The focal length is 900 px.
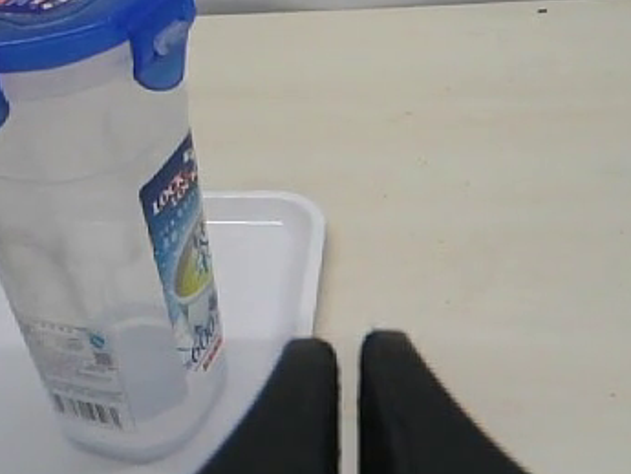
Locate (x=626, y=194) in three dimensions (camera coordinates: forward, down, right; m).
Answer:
(0.460, -0.022, 0.158)

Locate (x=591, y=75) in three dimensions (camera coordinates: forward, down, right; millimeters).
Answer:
(561, -101, 172)

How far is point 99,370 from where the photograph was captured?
321 millimetres

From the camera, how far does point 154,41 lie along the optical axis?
10.01 inches

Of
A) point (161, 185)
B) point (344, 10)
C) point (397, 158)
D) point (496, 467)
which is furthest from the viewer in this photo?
point (344, 10)

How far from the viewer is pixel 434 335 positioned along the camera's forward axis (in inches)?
15.36

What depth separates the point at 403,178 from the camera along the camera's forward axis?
487mm

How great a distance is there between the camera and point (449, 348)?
1.258 feet

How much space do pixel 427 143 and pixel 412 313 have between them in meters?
0.14

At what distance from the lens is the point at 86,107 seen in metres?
0.25

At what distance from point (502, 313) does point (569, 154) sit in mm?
136

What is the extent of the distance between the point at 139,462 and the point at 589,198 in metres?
0.26

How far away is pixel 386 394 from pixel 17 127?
182 mm

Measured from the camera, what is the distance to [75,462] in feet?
1.17

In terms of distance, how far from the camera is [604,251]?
426mm

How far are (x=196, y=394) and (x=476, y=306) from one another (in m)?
0.13

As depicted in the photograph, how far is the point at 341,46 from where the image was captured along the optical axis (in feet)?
2.05

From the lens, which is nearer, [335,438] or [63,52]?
[335,438]

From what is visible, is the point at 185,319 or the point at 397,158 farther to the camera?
the point at 397,158

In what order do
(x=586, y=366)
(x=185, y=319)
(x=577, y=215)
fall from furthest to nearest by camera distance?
(x=577, y=215) > (x=586, y=366) > (x=185, y=319)

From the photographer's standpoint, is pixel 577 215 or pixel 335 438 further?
pixel 577 215

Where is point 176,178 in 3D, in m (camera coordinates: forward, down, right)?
(0.297, -0.019, -0.046)

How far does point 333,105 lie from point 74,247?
30.3 centimetres
